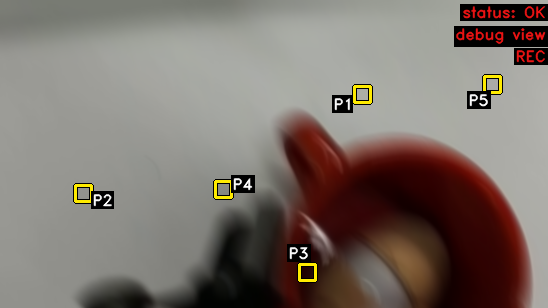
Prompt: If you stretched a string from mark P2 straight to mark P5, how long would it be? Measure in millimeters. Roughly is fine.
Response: roughly 209 mm

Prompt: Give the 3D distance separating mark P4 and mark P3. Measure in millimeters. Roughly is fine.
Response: roughly 59 mm

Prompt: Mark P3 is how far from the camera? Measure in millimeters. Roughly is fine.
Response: roughly 259 mm

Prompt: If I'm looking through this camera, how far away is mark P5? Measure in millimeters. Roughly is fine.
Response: roughly 305 mm

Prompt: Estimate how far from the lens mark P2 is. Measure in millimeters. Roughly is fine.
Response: roughly 282 mm

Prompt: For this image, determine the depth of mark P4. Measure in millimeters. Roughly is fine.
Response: roughly 287 mm

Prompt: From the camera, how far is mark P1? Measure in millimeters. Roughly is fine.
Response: roughly 299 mm

